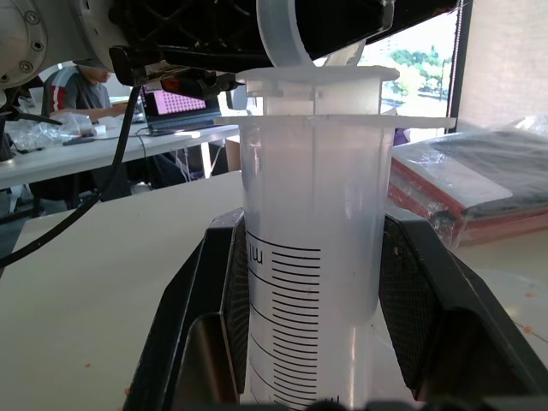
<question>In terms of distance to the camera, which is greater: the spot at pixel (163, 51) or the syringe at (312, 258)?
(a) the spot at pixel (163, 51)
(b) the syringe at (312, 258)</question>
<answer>a</answer>
